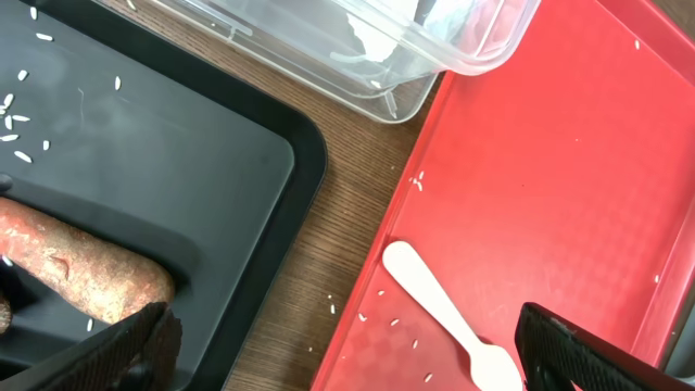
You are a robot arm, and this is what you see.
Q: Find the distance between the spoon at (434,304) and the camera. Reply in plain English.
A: In camera coordinates, the spoon at (434,304) has a depth of 0.246 m.
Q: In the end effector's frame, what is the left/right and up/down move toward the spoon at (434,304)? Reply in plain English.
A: To line the gripper up with the spoon at (434,304) in its own frame, it should move 0.062 m to the right and 0.104 m down.
